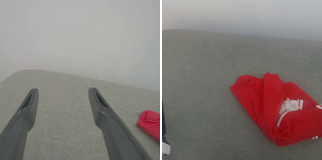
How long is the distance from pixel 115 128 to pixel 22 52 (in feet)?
2.161

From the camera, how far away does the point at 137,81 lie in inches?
26.36

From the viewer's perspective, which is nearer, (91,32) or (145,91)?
(145,91)

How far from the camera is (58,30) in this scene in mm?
552

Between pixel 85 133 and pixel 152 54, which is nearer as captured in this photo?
pixel 85 133

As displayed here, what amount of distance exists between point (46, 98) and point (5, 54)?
0.487 meters

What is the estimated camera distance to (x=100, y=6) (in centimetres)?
49.7

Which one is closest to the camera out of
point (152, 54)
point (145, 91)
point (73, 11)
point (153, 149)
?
point (153, 149)

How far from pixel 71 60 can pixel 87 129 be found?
42.6cm

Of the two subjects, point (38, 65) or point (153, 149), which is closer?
point (153, 149)

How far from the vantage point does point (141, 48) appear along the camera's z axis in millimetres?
593

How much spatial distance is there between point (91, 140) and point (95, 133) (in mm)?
16

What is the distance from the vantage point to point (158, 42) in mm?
578

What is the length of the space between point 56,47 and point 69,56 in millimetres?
76

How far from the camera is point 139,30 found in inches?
21.65

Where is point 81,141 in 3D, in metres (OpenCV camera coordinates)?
(0.002, 0.113, 0.237)

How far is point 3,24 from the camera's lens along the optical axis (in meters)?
0.546

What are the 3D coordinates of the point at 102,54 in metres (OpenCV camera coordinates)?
(0.106, -0.122, 0.612)

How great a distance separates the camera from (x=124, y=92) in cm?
37.7

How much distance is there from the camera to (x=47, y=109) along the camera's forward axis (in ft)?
0.938

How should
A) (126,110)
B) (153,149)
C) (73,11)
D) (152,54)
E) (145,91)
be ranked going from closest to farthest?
(153,149) < (126,110) < (145,91) < (73,11) < (152,54)

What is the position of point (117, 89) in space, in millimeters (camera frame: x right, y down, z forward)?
(110, 28, 387)

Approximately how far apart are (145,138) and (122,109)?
0.244 ft
